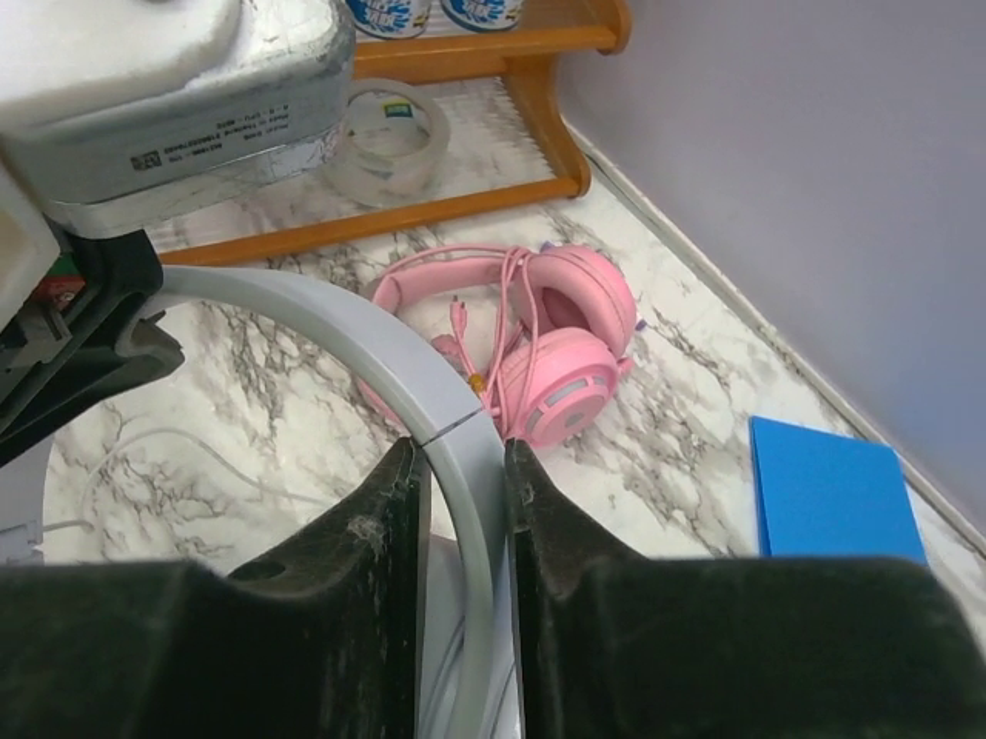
<question>Judging from the image, how far is the wooden rack near <556, 26> from the ear cup near <576, 376>?</question>
<answer>30.3 centimetres</answer>
<question>What would you say the width of the ear cup near <576, 376> is?</question>
<answer>8.5 centimetres</answer>
<question>Next: the wooden rack near <556, 26> or the pink headphones near <546, 388>, which is closer to the camera?</question>
<answer>the pink headphones</answer>
